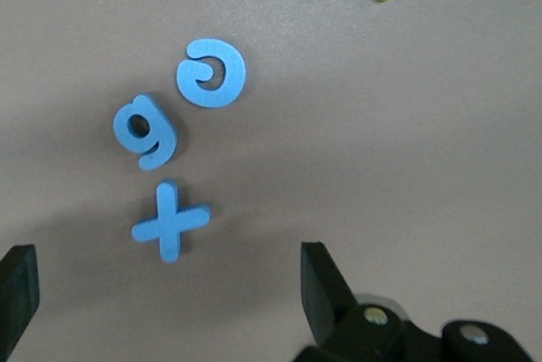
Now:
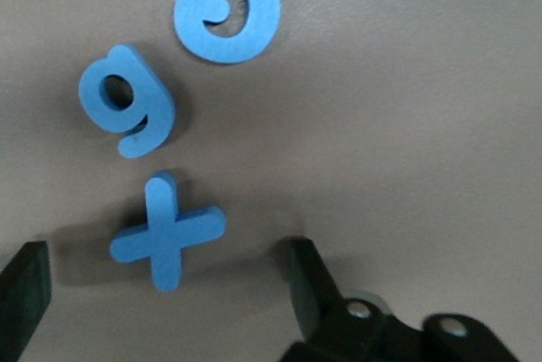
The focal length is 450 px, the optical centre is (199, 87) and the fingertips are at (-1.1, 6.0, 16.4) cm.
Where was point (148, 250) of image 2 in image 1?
[157, 233]
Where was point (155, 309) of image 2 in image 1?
[160, 272]
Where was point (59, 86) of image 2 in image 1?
[98, 121]
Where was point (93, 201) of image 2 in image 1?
[119, 199]
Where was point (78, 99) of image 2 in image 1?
[112, 130]
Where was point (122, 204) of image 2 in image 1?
[140, 201]
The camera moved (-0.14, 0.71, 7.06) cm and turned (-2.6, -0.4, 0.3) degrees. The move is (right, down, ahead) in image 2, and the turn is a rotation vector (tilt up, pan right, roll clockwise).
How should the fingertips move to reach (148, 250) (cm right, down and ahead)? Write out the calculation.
In image 1: (157, 233)
Lens distortion: small
Corrected for the turn = (157, 233) rotated by (2.6, 0.4, -0.3) degrees = (161, 211)
Shift in y = 211 - 250 = -39 px
Pixels from centre = 211 - 87 = 124 px
Depth = (focal length * move down - pixels from centre * move ahead) / shift = (450 * 0.71 - 124 * 7.06) / (-39) = (319.5 - 875.44) / (-39) = -555.94 / (-39) = 14.3 cm
Right of the camera = (x - centre x) * depth / focal length = (148 - 199) * 14.3 / 450 = -1.6 cm
Down from the camera = (y - centre y) * depth / focal length = (250 - 87) * 14.3 / 450 = 5.2 cm
Offset = (right, down, depth) - fingertips = (-1.6, 5.2, 14.3) - (-1.1, 6.0, 16.4) = (-0.5, -0.8, -2.1) cm
If I closed now, would that point be between the fingertips? maybe
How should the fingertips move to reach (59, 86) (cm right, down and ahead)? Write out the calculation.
In image 1: (98, 121)
Lens distortion: small
Corrected for the turn = (98, 121) rotated by (2.6, 0.4, -0.3) degrees = (102, 101)
Shift in x = 102 - 59 = 43 px
Pixels from centre = 102 - 199 = -97 px
Depth = (focal length * move right - pixels from centre * move ahead) / shift = (450 * (-0.14) - (-97) * 7.06) / 43 = (-63 - (-684.82)) / 43 = 621.82 / 43 = 14.5 cm
Right of the camera = (x - centre x) * depth / focal length = (59 - 199) * 14.5 / 450 = -4.5 cm
Down from the camera = (y - centre y) * depth / focal length = (86 - 87) * 14.5 / 450 = 0.0 cm
Offset = (right, down, depth) - fingertips = (-4.5, 0.0, 14.5) - (-1.1, 6.0, 16.4) = (-3.4, -6.0, -1.9) cm
If I closed now, would that point be between the fingertips? no
